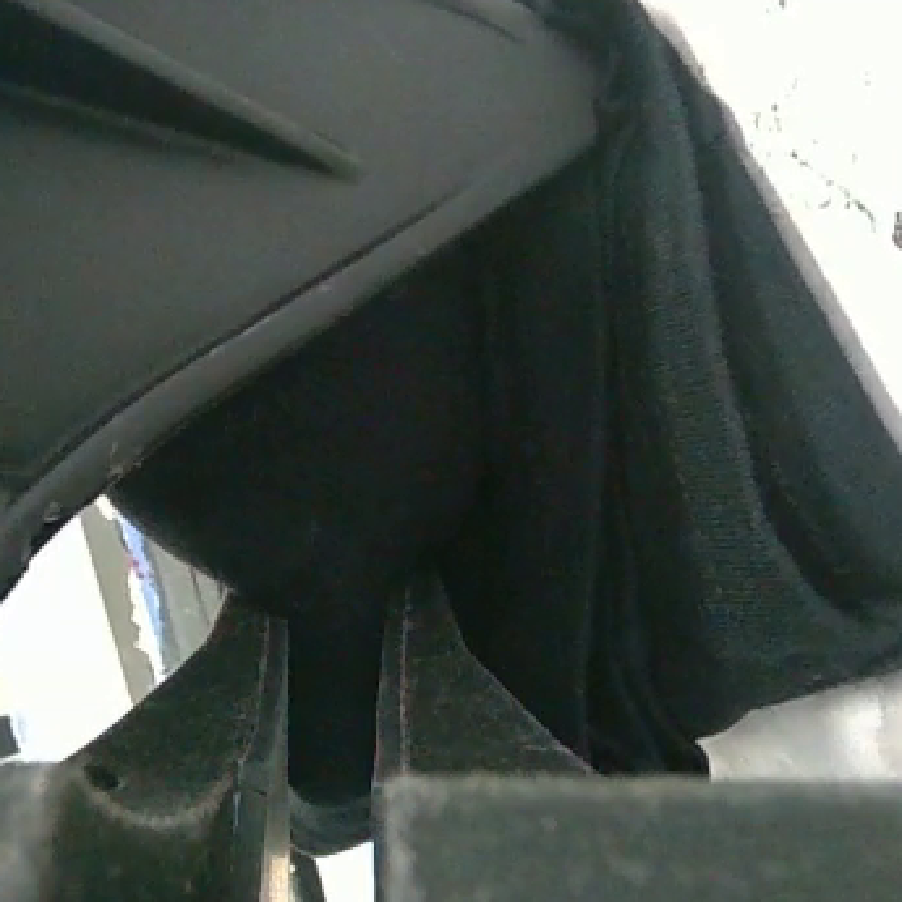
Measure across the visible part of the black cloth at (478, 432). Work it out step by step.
Physical size ≈ 7.1 cm
Opposite edges: (221, 574), (791, 260)
Size in the image = sqrt((791 - 221)^2 + (574 - 260)^2) = 651 px
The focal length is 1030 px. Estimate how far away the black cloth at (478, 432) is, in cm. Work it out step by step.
Distance from the camera = focal length * physical size / size in the image = 1030 * 7.1 / 651 = 11.2 cm
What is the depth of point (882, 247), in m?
0.095
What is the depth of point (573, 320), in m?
0.115
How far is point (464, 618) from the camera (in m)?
0.130
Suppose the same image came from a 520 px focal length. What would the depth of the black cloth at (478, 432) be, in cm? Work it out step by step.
Distance from the camera = focal length * physical size / size in the image = 520 * 7.1 / 651 = 5.7 cm
